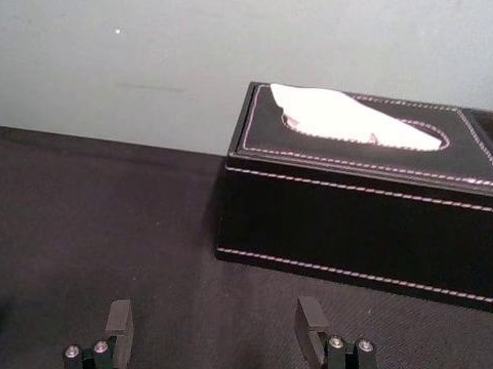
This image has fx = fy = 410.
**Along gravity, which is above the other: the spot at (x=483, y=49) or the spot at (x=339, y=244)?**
the spot at (x=483, y=49)

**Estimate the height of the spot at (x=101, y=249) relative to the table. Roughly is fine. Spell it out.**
zero centimetres

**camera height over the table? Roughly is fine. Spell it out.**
twenty-three centimetres

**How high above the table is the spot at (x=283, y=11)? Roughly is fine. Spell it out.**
nine centimetres

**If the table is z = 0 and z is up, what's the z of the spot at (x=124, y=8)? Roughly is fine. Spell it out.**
eight centimetres

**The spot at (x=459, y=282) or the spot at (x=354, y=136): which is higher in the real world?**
the spot at (x=354, y=136)

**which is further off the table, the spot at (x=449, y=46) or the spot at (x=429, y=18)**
the spot at (x=429, y=18)

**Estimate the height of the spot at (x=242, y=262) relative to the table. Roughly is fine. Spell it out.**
zero centimetres

